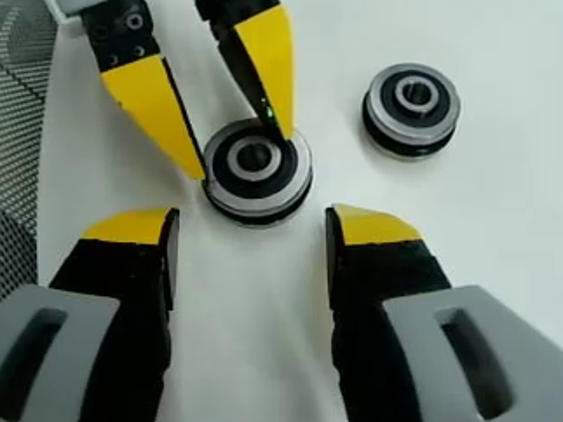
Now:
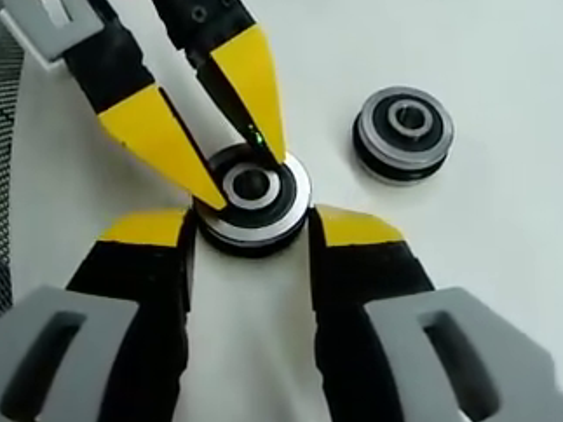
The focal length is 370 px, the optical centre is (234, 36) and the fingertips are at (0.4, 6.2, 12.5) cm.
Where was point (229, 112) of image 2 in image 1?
[244, 85]
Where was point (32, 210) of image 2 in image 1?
[60, 186]
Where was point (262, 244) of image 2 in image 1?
[262, 214]
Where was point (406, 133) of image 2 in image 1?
[413, 109]
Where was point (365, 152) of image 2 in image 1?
[372, 127]
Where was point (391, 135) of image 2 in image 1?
[398, 110]
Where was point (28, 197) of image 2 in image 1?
[57, 174]
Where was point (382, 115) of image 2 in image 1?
[390, 91]
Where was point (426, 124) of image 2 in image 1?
[432, 100]
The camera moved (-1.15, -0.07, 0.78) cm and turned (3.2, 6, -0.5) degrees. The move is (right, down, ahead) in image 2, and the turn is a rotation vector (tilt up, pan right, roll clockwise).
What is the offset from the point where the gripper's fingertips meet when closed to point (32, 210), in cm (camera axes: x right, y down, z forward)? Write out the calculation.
Match in image 1: (60, 186)
Lens distortion: too large to triangulate
Depth by eye ≈ 13.0 cm
Right of the camera ≈ -8.8 cm
Down from the camera ≈ 7.5 cm
Offset = (right, down, depth) - fingertips = (-8.8, 7.5, 13.0) - (0.4, 6.2, 12.5) = (-9.2, 1.3, 0.5) cm
Is that point where the fingertips would close? no
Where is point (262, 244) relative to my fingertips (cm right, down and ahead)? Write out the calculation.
Match in image 1: (262, 214)
Lens distortion: noticeable, but triangulation still works here
With the camera's turn undone = (262, 214) rotated by (-3.2, -6, 0.5) degrees = (222, 240)
Parallax in x = 222 - 262 = -40 px
Pixels from centre = 222 - 234 = -12 px
Depth = (focal length × move right - pixels from centre × move ahead) / parallax = (370 × (-1.15) - (-12) × 0.78) / (-40) = (-425.5 - (-9.36)) / (-40) = -416.14 / (-40) = 10.4 cm
Right of the camera ≈ 0.9 cm
Down from the camera ≈ 6.6 cm
Offset = (right, down, depth) - fingertips = (0.9, 6.6, 10.4) - (0.4, 6.2, 12.5) = (0.5, 0.4, -2.1) cm
Is that point where the fingertips would close? yes
